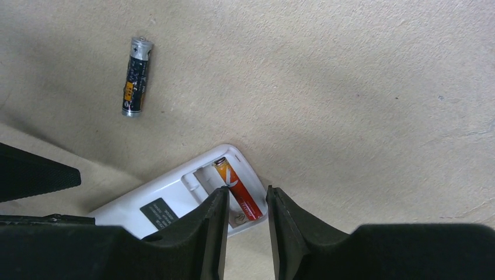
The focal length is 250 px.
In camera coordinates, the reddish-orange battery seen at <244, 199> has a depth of 0.148 m.
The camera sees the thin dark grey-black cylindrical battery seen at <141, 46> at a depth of 0.123 m.
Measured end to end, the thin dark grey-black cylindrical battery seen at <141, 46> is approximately 0.042 m.
